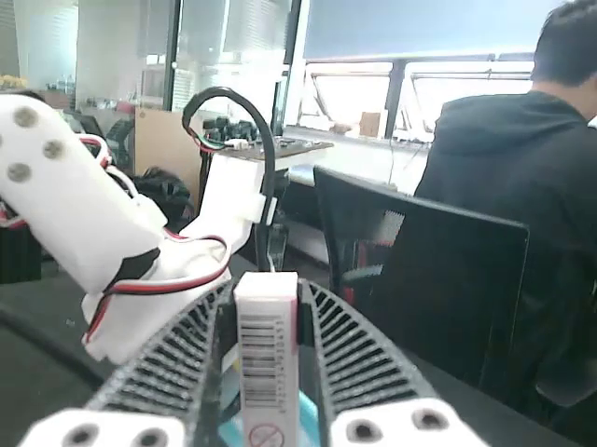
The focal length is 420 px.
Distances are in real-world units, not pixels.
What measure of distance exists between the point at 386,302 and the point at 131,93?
2697 mm

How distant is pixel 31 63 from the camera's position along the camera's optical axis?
254.4 cm

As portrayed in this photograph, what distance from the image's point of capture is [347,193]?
0.793 m

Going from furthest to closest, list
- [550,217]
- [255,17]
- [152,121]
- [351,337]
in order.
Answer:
1. [255,17]
2. [152,121]
3. [550,217]
4. [351,337]

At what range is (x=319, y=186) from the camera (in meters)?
0.873

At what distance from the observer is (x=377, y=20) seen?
258.3 centimetres

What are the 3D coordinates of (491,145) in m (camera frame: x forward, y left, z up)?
(0.737, -0.344, 0.128)

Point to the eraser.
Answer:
[268, 364]

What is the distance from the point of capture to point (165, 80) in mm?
2966

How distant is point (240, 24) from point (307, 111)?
0.798m

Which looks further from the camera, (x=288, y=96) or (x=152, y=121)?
(x=288, y=96)

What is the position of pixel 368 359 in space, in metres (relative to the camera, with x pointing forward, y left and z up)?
(0.094, -0.017, -0.031)

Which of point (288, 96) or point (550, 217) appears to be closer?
point (550, 217)

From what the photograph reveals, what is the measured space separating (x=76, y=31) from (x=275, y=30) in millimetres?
1341

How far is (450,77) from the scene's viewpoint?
2398mm

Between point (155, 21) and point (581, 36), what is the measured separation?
9.206 feet

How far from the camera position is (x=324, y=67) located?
2899 mm

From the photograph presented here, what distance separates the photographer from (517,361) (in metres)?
0.699
